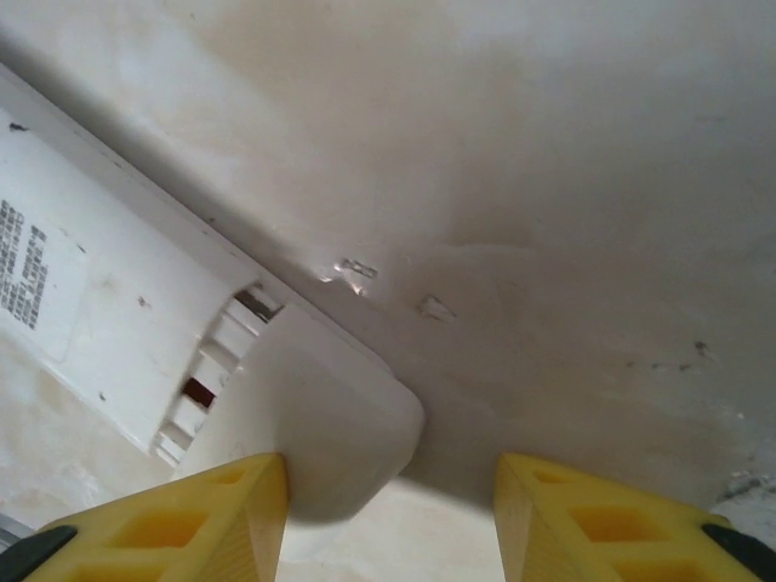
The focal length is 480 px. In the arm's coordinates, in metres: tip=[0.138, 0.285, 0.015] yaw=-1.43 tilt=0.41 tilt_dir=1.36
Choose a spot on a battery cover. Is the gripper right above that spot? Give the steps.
Battery cover: at (327, 412)
Going straight down, the gripper lands at: (391, 476)
Gap right in the picture ≈ -0.010 m
Gap up in the picture ≈ 0.017 m
Picture right, in the arm's axes = (cos(yaw), sin(yaw)) = (cos(-1.43), sin(-1.43)) = (0.140, -0.990)
Picture up, in the arm's axes = (-sin(yaw), cos(yaw)) = (0.990, 0.140)
Move = gap right × picture right + gap up × picture up = -0.010 × (0.140, -0.990) + 0.017 × (0.990, 0.140) = (0.015, 0.012) m
Goal = tip + move = (0.138, 0.285) + (0.015, 0.012) = (0.153, 0.297) m
Distance to move = √(0.015² + 0.012²) = 0.019 m
Lined up (within 0.02 m)? 0.019 < 0.02, so yes
